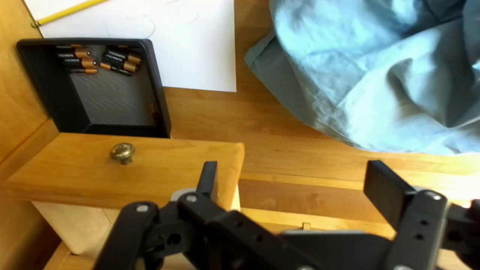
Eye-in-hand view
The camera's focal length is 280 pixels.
> Distance from the brass knob at (x=122, y=152) to the yellow pencil at (x=71, y=12)? Answer in inches. Round it.
9 in.
> Find which of the brass knob and the yellow pencil lies farther from the camera.
The yellow pencil.
